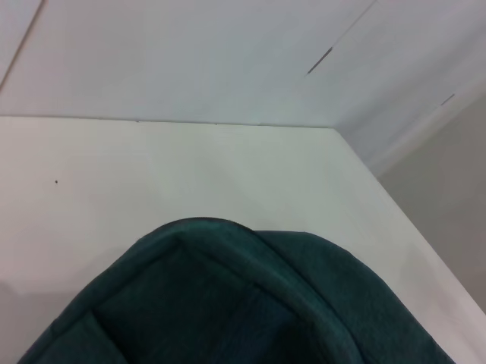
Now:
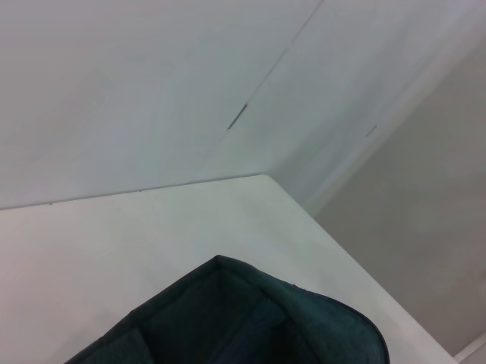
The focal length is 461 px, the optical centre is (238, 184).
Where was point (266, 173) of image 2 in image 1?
[334, 127]
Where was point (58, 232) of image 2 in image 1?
[143, 149]
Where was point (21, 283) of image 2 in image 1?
[111, 188]
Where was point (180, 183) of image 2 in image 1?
[252, 124]
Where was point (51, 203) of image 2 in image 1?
[138, 122]
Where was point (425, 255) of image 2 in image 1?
[481, 237]
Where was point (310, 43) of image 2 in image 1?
out of view
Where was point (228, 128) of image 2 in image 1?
[308, 72]
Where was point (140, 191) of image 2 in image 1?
[215, 125]
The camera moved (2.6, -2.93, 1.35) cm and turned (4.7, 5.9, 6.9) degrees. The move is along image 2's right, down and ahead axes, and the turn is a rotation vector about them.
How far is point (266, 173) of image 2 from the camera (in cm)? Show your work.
Same point in image 1: (334, 127)
Lens distortion: small
With the camera's turn undone = (334, 127) rotated by (-4.7, -5.9, -6.9) degrees = (280, 158)
Parallax in y = 158 - 173 = -15 px
Pixels from centre = 158 - 184 = -26 px
Depth = (focal length × move down - pixels from centre × move ahead) / parallax = (461 × (-2.93) - (-26) × 1.35) / (-15) = (-1350.73 - (-35.1)) / (-15) = -1315.63 / (-15) = 87.7 cm
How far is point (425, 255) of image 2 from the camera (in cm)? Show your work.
Same point in image 1: (481, 237)
Lens distortion: small
With the camera's turn undone = (481, 237) rotated by (-4.7, -5.9, -6.9) degrees = (432, 246)
Parallax in y = 246 - 255 = -9 px, too small to triangulate
Depth by eye ≈ 159.6 cm
